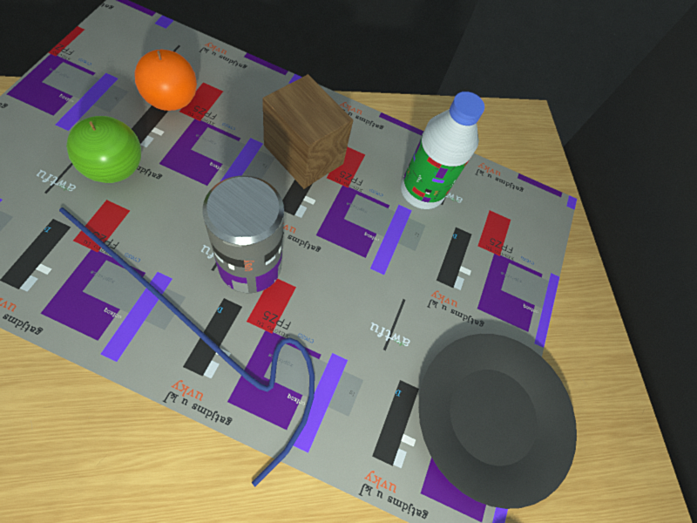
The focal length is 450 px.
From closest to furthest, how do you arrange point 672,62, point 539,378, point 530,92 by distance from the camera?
point 539,378 → point 672,62 → point 530,92

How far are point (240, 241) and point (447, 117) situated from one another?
0.235 meters

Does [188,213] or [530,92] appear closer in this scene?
[188,213]

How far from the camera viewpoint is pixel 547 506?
1.396 ft

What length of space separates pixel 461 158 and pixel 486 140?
17.5 cm

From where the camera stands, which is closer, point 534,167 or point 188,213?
point 188,213

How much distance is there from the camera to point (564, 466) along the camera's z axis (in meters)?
0.429

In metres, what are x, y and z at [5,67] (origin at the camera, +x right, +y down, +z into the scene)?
(-0.701, -0.396, 0.917)

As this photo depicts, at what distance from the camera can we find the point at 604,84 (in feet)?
5.469

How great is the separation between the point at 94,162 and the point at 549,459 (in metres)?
0.531

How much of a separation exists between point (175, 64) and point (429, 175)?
0.307 metres

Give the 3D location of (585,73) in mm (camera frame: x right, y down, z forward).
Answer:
(884, -701, 1677)

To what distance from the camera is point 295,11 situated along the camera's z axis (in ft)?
2.831

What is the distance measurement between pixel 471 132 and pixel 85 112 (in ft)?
1.443

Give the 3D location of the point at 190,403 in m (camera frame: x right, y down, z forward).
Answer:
(-0.146, 0.131, 0.415)

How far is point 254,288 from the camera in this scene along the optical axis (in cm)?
45.1

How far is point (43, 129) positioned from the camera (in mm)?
508

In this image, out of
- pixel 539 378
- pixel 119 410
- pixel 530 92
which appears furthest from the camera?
pixel 530 92

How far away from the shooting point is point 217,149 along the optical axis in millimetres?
532

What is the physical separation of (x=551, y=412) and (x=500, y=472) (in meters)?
0.082

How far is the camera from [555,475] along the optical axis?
42.5 cm

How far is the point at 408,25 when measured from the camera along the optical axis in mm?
914

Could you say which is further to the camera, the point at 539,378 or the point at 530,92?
the point at 530,92
